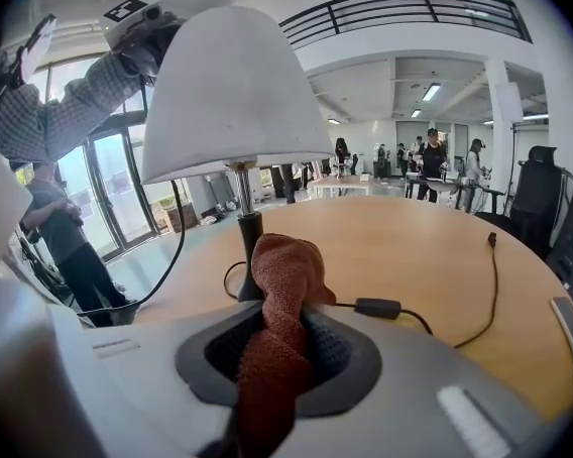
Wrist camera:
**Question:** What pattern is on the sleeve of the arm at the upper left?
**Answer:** The sleeve has a small checked pattern.

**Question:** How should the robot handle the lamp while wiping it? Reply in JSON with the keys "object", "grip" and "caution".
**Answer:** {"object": "table lamp", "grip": "hold the stem steady and wipe with light pressure", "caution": "avoid tipping the lamp or pulling its cord"}

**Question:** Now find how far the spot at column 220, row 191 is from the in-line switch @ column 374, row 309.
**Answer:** 393.9 cm

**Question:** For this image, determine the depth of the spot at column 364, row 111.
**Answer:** 425.2 cm

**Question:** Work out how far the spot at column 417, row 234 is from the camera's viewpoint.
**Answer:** 32.6 cm

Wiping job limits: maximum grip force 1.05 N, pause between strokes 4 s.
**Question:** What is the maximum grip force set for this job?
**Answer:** 1.05 N

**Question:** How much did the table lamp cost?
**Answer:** Can't tell from the photo.

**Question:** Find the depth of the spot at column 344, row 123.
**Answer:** 573.8 cm

